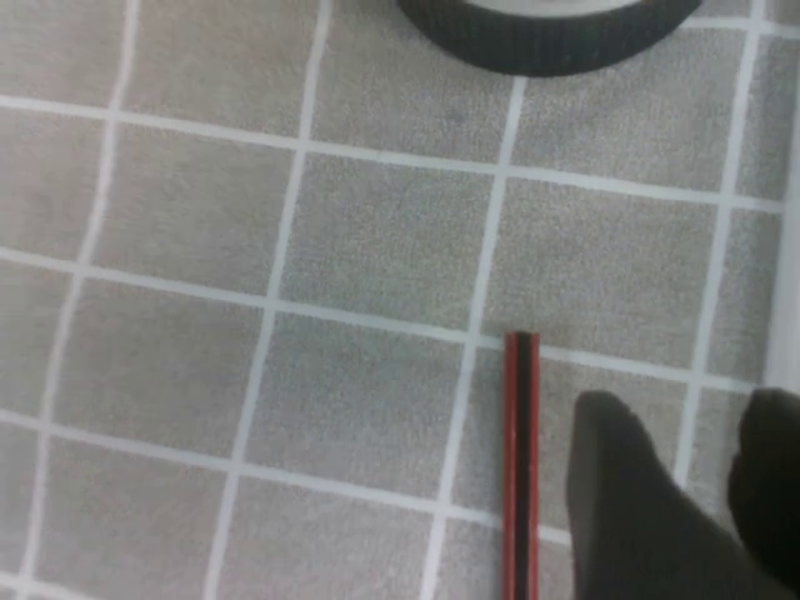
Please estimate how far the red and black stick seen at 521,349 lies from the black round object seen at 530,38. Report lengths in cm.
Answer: 6.8 centimeters
